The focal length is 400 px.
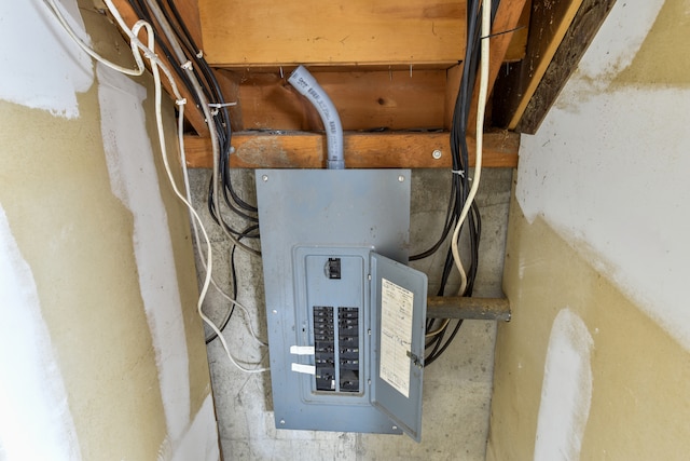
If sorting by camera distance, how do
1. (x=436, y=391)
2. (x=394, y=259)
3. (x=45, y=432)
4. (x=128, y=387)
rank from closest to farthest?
(x=45, y=432) < (x=128, y=387) < (x=394, y=259) < (x=436, y=391)

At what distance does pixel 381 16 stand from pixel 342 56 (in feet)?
0.42

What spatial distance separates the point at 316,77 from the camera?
1.17 metres

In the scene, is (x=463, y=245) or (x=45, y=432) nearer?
(x=45, y=432)

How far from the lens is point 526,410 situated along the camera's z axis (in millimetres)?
1074

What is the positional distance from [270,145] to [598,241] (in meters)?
0.82

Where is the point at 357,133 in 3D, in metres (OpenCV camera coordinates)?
(0.03, -0.27, 1.11)

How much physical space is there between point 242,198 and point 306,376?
586 mm

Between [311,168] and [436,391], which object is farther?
[436,391]

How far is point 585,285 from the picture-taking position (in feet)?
2.50

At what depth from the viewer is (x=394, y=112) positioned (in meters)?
1.18

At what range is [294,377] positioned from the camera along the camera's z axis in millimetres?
1217

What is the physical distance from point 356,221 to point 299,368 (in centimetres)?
50

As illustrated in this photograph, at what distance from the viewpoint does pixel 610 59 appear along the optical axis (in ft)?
2.24

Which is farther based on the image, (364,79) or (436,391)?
(436,391)

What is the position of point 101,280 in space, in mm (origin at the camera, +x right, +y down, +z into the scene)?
(-498, 101, 811)

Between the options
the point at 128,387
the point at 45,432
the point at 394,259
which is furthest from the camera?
the point at 394,259

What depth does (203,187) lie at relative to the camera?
4.11ft

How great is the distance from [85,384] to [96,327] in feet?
0.35

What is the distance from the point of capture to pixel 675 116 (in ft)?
1.71

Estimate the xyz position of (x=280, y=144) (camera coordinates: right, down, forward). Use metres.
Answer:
(-0.18, -0.24, 1.10)

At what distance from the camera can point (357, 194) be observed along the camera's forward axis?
1.04 m

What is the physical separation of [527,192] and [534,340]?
39cm
